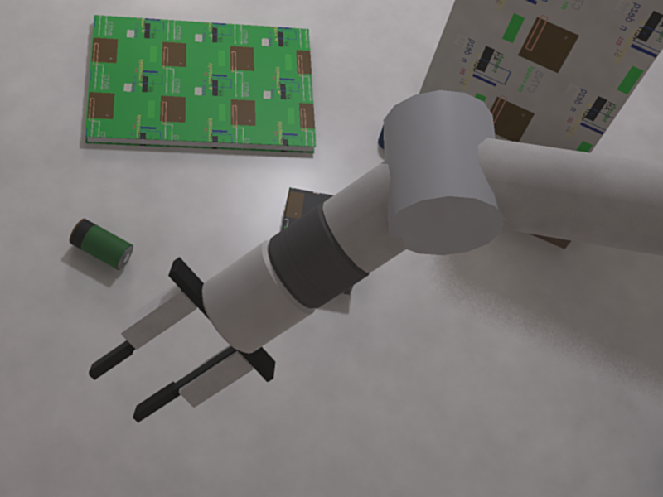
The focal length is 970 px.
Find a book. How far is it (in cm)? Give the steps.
Location: (200, 85)
Endpoints: (88, 79), (311, 88)
Size in pixels = sqrt((311 - 88)^2 + (88 - 79)^2) = 223 px
Actual size ≈ 22.0 cm
Distance = focal length * actual size / size in pixels = 970 * 22.0 / 223 = 95.7 cm
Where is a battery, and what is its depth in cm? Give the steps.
Location: (101, 243)
Endpoints: (73, 228), (128, 259)
Size in pixels = sqrt((128 - 73)^2 + (259 - 228)^2) = 63 px
Actual size ≈ 5.5 cm
Distance = focal length * actual size / size in pixels = 970 * 5.5 / 63 = 84.7 cm
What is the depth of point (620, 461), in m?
0.851
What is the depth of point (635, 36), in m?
0.813
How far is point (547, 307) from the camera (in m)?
0.915
